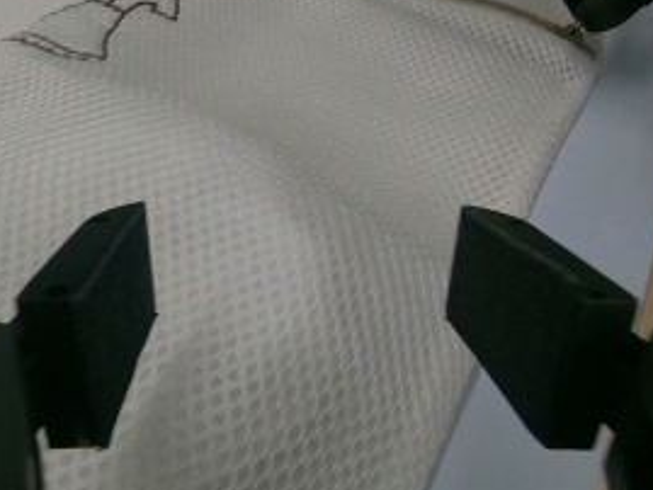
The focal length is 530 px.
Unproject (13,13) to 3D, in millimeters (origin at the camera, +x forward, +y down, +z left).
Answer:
(228, -107, 144)

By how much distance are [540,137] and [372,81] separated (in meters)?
0.071

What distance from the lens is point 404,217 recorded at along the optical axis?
186 mm

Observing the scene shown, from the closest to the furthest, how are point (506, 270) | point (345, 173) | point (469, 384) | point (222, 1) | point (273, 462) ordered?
point (506, 270) → point (273, 462) → point (469, 384) → point (345, 173) → point (222, 1)

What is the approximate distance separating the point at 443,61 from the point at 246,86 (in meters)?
0.088

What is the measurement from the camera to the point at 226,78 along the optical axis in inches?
8.45

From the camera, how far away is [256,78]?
218 millimetres

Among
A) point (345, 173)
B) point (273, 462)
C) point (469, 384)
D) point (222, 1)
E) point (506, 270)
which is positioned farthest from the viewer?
point (222, 1)

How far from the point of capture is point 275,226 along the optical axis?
0.504 feet

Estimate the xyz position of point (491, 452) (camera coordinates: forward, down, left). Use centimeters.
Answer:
(15.2, 5.8, -4.6)

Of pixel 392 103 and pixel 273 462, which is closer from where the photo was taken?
pixel 273 462

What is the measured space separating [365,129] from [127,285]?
0.466 ft

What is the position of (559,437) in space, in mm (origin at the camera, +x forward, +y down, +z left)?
(84, 30, -35)

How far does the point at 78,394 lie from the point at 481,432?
11.9 cm

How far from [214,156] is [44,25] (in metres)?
0.116

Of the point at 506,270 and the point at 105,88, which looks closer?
the point at 506,270

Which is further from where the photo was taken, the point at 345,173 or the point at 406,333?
the point at 345,173

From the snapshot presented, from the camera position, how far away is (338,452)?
0.439 ft

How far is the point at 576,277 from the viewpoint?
0.082 m

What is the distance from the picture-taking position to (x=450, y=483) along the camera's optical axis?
146 mm

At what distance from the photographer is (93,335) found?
7.3cm

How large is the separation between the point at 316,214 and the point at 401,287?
0.033 m

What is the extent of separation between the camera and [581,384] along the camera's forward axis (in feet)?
0.269
